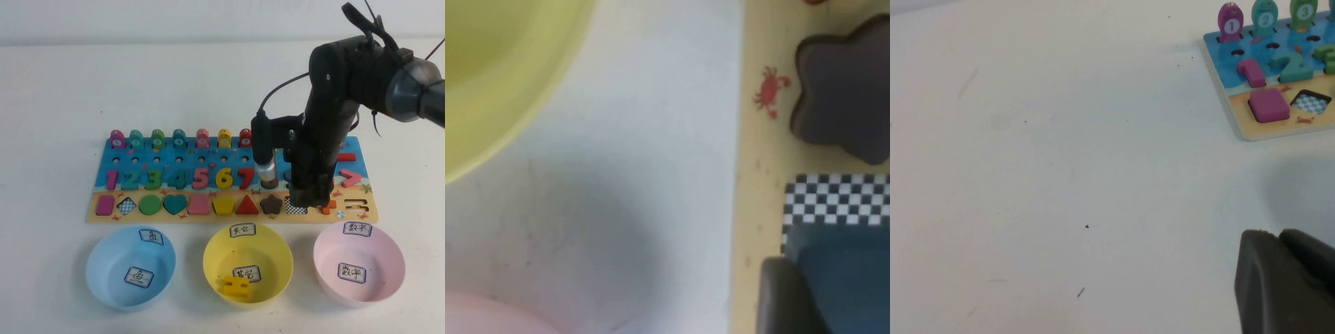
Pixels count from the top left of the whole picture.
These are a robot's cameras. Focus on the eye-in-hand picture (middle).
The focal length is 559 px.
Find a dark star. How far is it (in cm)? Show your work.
Location: (862, 89)
Endpoints: (824, 34), (889, 155)
Span in the image = sqrt((889 - 824)^2 + (155 - 34)^2) = 137 px
Physical span ≈ 3.6 cm
Depth = focal length * physical span / span in the image = 559 * 3.6 / 137 = 14.7 cm
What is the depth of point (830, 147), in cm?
15.2
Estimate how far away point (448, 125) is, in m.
0.136
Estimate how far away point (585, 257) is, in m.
0.168
